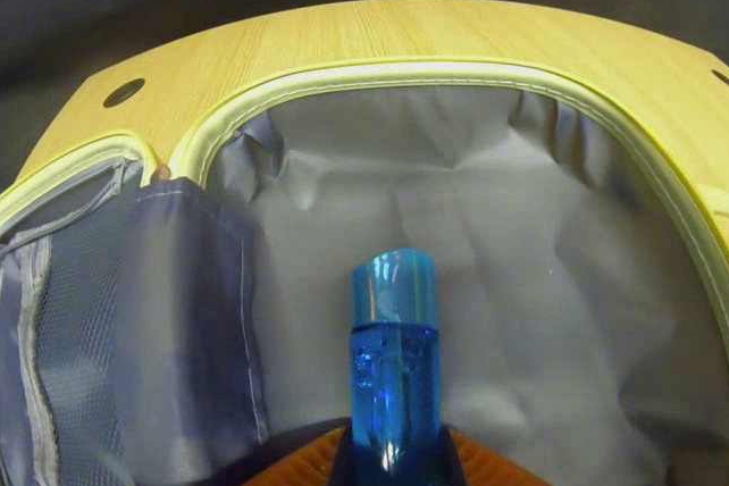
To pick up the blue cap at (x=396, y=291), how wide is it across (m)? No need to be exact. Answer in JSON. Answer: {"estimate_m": 0.03}
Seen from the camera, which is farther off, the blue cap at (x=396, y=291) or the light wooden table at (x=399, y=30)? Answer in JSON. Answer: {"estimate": "light wooden table"}
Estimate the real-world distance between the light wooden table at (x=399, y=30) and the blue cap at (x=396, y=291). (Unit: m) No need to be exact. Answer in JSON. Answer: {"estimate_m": 0.36}
